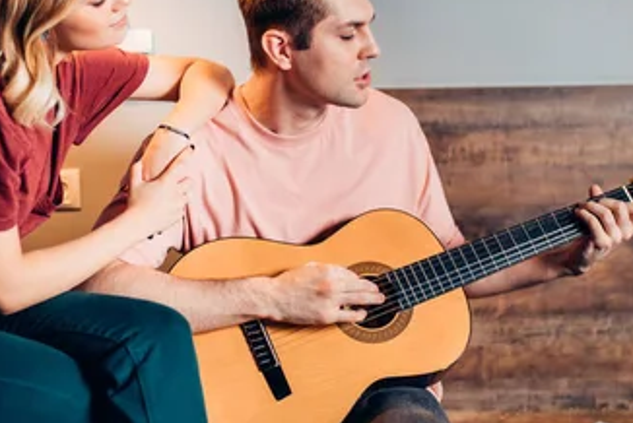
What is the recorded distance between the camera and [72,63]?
149 cm

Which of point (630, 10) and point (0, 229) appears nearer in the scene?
point (0, 229)

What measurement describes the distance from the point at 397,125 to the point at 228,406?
0.67 m

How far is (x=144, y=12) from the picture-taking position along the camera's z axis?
204 cm

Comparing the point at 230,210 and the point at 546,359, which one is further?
the point at 546,359

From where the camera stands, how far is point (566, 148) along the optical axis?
2.04 meters

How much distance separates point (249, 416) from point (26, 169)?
539mm

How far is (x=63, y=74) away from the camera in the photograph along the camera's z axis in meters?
1.45

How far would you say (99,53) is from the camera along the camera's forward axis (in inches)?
60.6

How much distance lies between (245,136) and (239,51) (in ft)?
1.34

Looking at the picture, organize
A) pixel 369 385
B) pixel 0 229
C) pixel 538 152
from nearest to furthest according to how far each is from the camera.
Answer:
pixel 0 229 < pixel 369 385 < pixel 538 152

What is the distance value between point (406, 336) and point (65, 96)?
696 mm

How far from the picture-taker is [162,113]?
6.83 ft

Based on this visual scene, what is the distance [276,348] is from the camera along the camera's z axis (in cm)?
151

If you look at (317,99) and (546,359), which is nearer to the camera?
(317,99)

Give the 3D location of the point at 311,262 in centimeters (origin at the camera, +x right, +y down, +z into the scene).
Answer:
(-1, 9, 155)

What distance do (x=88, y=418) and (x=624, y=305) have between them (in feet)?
4.36

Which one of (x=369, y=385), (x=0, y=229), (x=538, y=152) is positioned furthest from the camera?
(x=538, y=152)

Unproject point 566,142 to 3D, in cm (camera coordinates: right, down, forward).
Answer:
(55, -15, 204)

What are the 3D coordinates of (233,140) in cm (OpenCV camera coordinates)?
(-16, -14, 174)

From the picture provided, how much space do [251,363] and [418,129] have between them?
2.02 ft

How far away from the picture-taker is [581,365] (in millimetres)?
2091

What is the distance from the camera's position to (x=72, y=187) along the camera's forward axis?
206cm
